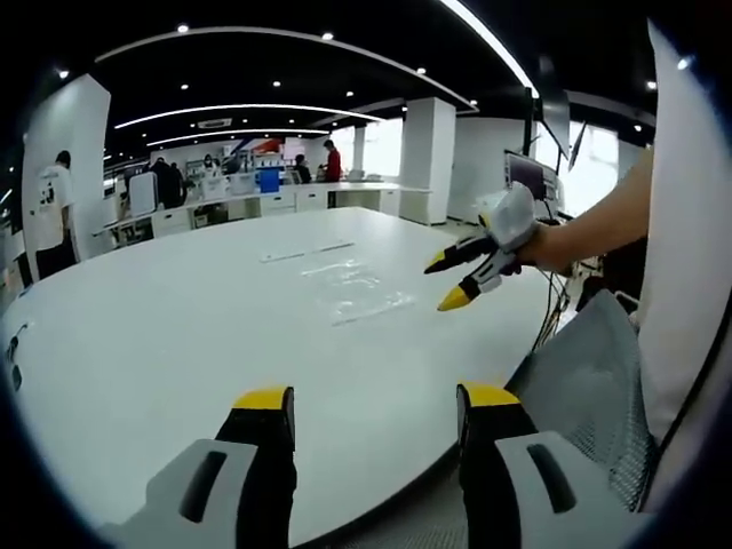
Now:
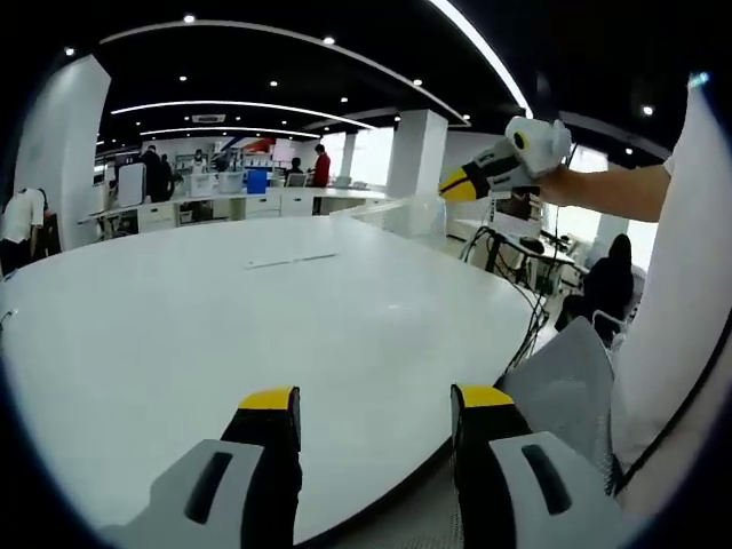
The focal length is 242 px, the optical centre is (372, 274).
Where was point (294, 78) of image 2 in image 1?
[297, 76]
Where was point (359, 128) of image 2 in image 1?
[368, 121]
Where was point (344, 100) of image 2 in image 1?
[350, 94]
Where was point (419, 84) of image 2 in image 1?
[423, 72]
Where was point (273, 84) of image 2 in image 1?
[277, 84]
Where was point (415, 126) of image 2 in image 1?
[423, 115]
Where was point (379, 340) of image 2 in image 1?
[397, 327]
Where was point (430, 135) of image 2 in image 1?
[439, 123]
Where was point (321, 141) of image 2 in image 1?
[331, 136]
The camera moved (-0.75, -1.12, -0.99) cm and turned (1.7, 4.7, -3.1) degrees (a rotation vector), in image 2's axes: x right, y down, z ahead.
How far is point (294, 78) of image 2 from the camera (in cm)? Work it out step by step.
Match in image 1: (297, 76)
Lens distortion: too large to triangulate
Depth by eye ≈ 308.6 cm
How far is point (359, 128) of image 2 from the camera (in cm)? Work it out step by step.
Match in image 1: (368, 121)
Lens distortion: too large to triangulate
Depth by eye ≈ 532.9 cm
